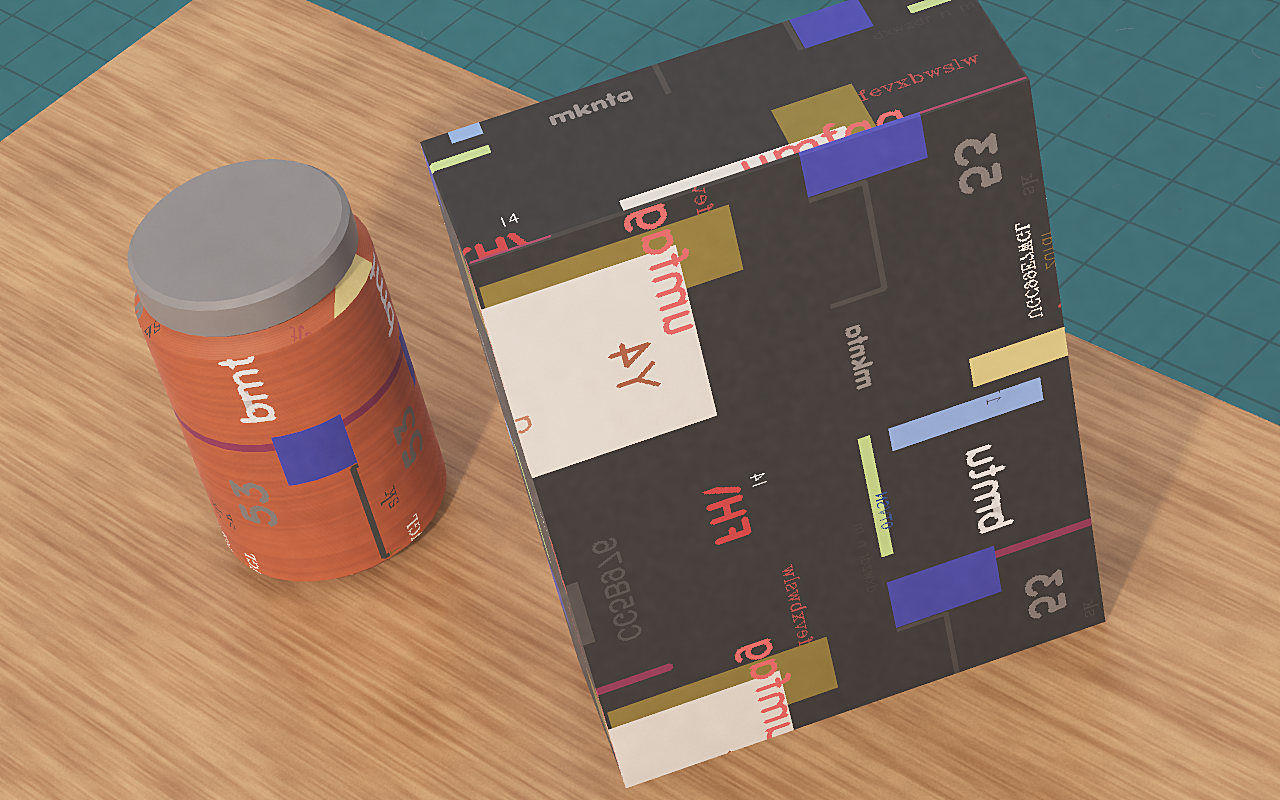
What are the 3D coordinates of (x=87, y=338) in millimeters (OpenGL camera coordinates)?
(-207, 23, -1211)

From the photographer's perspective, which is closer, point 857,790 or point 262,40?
point 857,790

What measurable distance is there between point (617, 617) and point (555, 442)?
74 mm

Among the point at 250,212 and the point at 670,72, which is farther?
the point at 250,212

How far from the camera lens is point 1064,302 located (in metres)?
2.452

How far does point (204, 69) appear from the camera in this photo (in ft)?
4.342

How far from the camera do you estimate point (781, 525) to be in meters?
0.945

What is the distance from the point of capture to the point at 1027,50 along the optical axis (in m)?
2.686

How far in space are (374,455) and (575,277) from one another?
0.211 meters

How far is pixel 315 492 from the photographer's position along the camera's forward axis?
105.6 cm

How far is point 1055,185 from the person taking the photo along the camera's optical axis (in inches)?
100.53

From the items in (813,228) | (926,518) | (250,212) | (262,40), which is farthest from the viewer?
(262,40)

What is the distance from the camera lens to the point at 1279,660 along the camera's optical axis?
3.233 feet

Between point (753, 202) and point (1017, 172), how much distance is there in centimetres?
7.6

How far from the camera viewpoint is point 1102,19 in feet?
8.847

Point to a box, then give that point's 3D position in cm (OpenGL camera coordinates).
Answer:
[782,370], at (4.0, 0.8, -90.7)

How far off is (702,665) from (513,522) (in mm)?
142

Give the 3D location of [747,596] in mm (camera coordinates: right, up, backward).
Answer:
(32, -58, -959)
